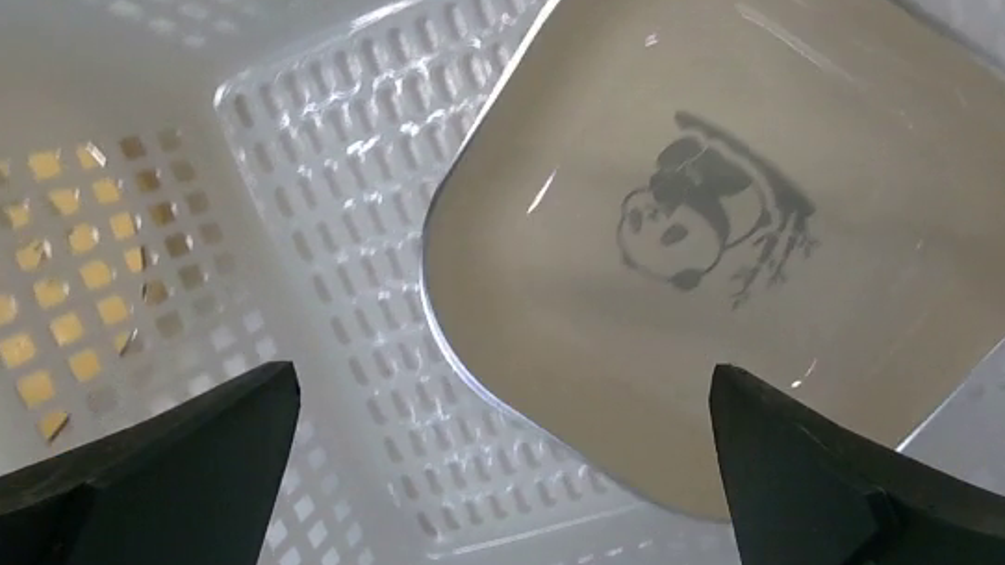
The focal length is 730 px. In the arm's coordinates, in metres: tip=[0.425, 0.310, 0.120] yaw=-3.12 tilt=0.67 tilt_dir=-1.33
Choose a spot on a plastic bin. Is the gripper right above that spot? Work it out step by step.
Plastic bin: pixel (208, 67)
Going straight down, the gripper lands at: (560, 286)
Gap right in the image ≈ -0.108 m
Gap up in the image ≈ 0.069 m
Image right, in the arm's axes = (cos(yaw), sin(yaw)) = (cos(-3.12), sin(-3.12)) = (-1.000, -0.022)
Image up, in the arm's axes = (-sin(yaw), cos(yaw)) = (0.022, -1.000)
Move = gap right × image right + gap up × image up = -0.108 × (-1.000, -0.022) + 0.069 × (0.022, -1.000) = (0.110, -0.067) m
New position = tip + move = (0.425, 0.310) + (0.110, -0.067) = (0.535, 0.243) m
Length of the move = √(0.110² + (-0.067)²) = 0.129 m
Lined up (within 0.02 m)? 0.129 ≥ 0.02, so no
